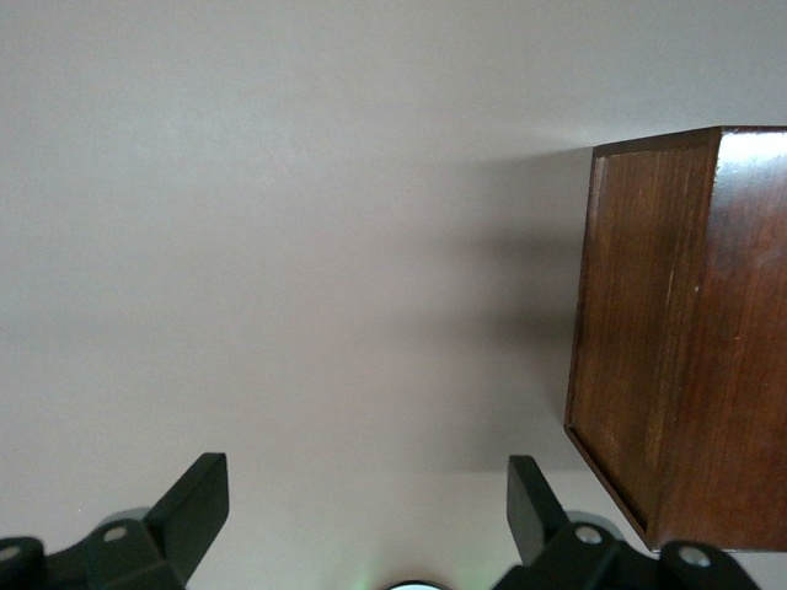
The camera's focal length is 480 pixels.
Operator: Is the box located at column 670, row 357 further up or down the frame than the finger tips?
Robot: up
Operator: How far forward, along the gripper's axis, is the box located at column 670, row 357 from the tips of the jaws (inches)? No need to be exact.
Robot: approximately 9 in
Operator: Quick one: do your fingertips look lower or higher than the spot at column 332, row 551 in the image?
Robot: higher
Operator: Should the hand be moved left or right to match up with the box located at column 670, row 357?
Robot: right
